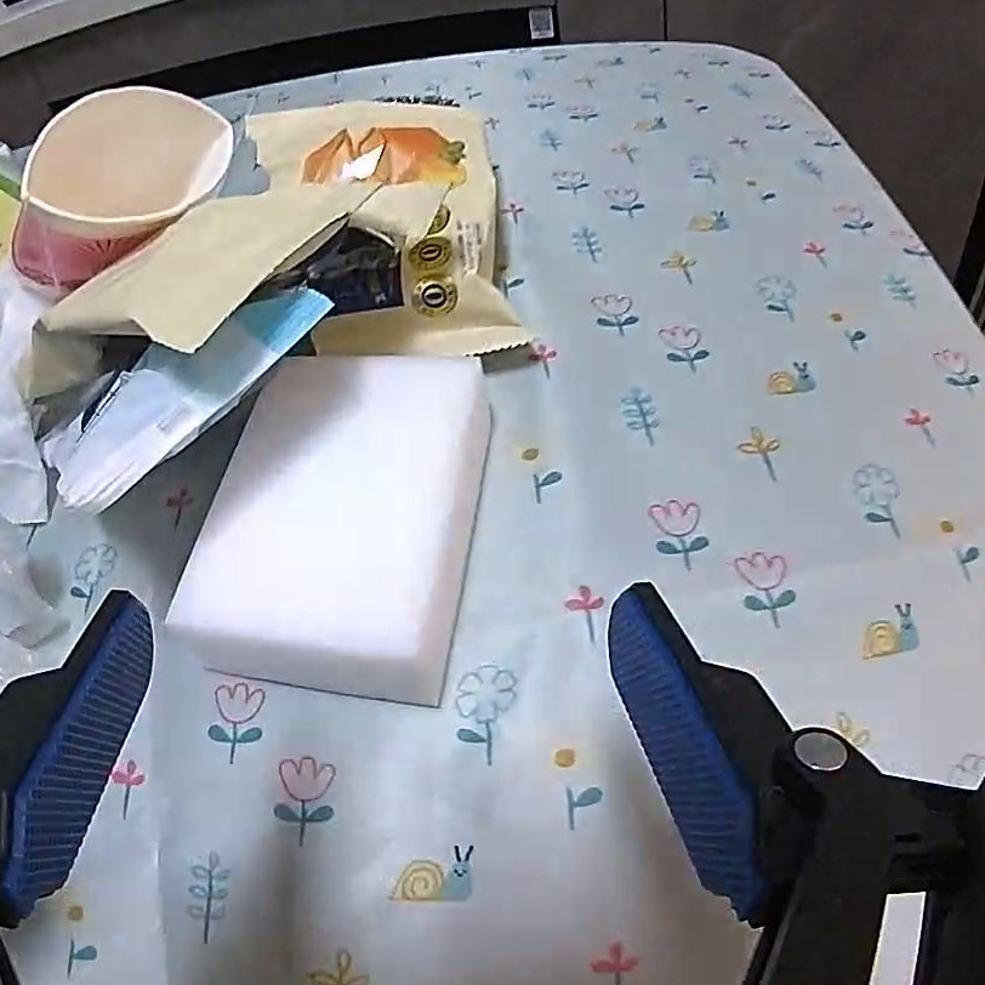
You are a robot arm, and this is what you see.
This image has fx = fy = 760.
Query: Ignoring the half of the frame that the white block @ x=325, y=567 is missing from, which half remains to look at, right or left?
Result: left
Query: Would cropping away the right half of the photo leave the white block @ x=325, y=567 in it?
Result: yes
